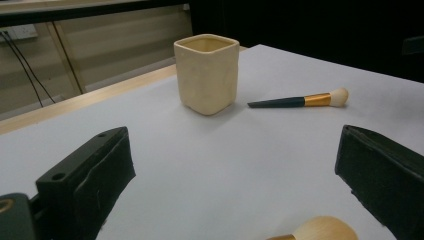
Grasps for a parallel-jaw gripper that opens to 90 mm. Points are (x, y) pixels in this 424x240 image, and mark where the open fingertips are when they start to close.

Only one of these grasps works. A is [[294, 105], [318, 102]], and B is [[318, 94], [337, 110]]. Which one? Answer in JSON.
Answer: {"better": "B", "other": "too_narrow"}

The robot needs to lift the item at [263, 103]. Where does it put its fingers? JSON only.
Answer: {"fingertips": [[304, 95], [312, 113]]}

